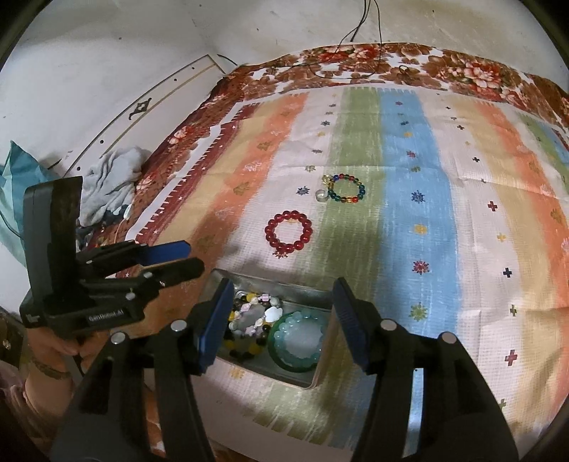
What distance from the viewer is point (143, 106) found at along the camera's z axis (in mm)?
720

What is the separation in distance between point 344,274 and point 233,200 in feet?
0.826

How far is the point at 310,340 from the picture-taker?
8.85 inches

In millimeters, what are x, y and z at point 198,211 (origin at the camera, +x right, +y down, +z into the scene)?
(-177, -38, 424)

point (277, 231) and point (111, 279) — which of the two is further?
point (277, 231)

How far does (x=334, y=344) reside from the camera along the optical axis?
8.37 inches

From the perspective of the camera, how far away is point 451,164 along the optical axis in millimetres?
299

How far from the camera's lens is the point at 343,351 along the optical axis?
0.206 meters

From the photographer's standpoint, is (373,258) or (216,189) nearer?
(373,258)

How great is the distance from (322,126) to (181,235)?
1.306ft

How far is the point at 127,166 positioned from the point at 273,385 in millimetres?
725

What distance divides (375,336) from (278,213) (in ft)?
0.958

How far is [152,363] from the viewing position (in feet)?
0.199

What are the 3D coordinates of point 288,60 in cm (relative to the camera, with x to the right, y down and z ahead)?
(2.2, -84.0, 84.4)

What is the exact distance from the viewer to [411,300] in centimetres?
21.1

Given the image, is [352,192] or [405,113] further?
[405,113]

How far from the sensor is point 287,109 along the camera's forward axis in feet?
1.916
